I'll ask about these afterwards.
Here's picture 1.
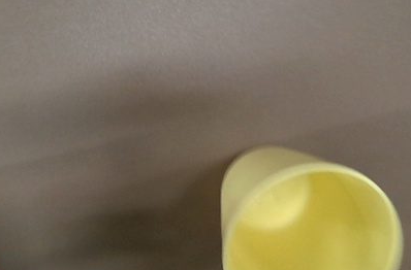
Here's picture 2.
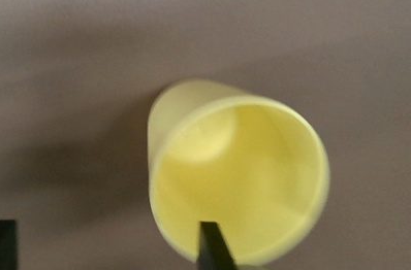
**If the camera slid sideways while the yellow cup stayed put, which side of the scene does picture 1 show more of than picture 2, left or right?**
left

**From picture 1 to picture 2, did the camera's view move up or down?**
down

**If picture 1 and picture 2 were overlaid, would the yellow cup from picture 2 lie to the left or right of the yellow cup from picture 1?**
left

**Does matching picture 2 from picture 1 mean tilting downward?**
yes

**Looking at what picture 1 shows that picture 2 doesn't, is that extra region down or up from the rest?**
up

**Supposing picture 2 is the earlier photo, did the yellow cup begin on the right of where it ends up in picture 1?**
no

